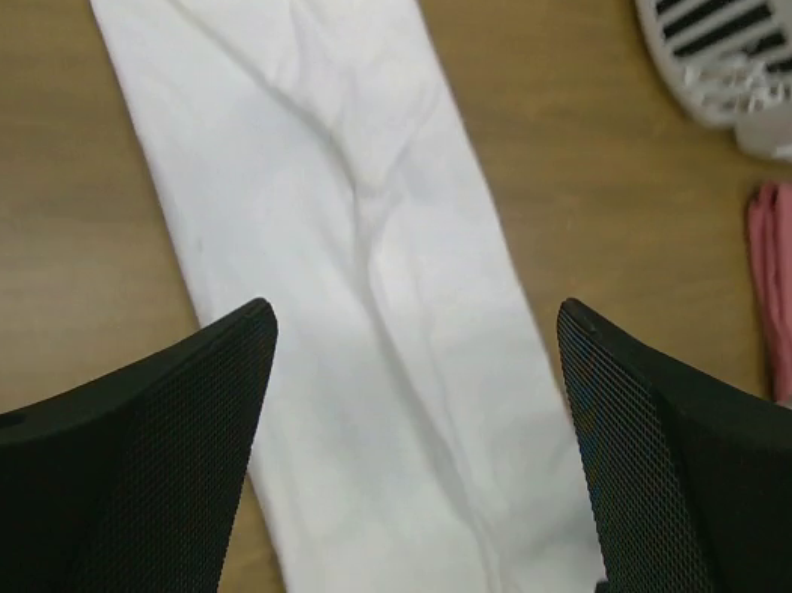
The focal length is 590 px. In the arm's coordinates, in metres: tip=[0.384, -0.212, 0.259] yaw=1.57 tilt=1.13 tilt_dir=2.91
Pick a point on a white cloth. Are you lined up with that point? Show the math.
White cloth: at (414, 468)
Going straight down, the gripper lands at: (265, 339)
Offset right in the image ≈ 0.097 m
Offset up in the image ≈ -0.080 m
Image right, in the arm's axes = (cos(yaw), sin(yaw)) = (cos(1.57), sin(1.57)) = (0.001, 1.000)
Image up, in the arm's axes = (-sin(yaw), cos(yaw)) = (-1.000, 0.001)
Move = offset right × image right + offset up × image up = 0.097 × (0.001, 1.000) + (-0.080) × (-1.000, 0.001) = (0.080, 0.097) m
Target = tip + move = (0.384, -0.212) + (0.080, 0.097) = (0.464, -0.115) m
Distance to move = √(0.080² + 0.097²) = 0.126 m
Lined up (within 0.02 m)? 0.126 ≥ 0.02, so no
